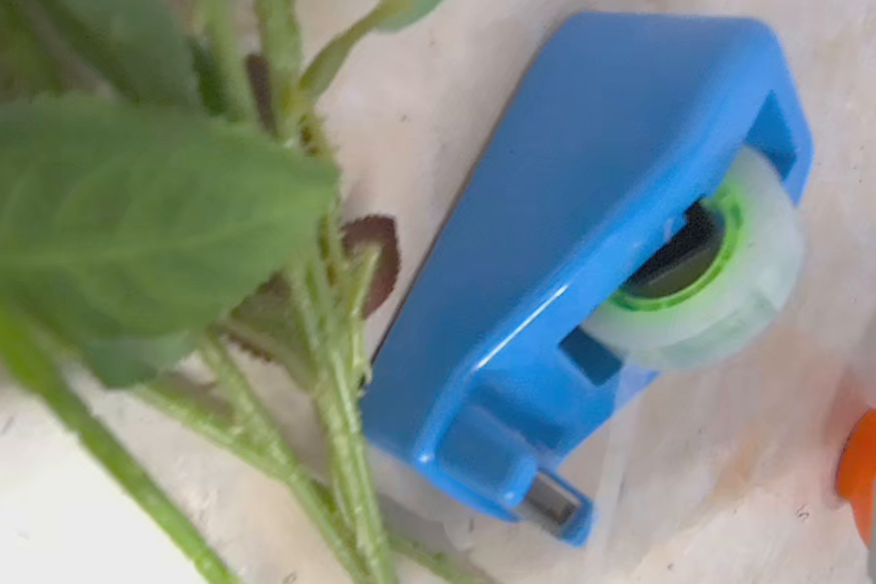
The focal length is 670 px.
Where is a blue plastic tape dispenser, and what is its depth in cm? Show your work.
Position in the image: (616, 254)
Opposite edges: (480, 509), (748, 19)
Apparent span = sqrt((748 - 480)^2 + (509 - 19)^2) = 559 px
Actual span ≈ 11.1 cm
Distance from the camera = focal length * actual span / apparent span = 670 * 11.1 / 559 = 13.3 cm
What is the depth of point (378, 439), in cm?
14.7
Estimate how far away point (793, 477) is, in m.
0.35
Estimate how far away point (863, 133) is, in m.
0.30
